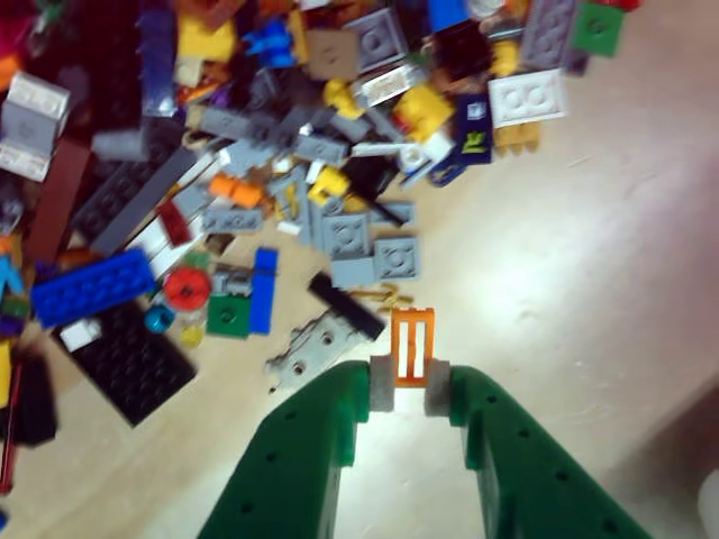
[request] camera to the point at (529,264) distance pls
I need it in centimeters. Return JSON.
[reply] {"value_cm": 18.9}
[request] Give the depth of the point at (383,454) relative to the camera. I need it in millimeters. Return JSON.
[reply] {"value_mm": 207}
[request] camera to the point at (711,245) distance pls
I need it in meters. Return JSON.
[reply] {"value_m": 0.180}
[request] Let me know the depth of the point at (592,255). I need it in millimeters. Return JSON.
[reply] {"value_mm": 186}
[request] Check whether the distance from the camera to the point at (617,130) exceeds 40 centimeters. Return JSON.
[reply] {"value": false}
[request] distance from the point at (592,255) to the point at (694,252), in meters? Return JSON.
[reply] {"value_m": 0.046}
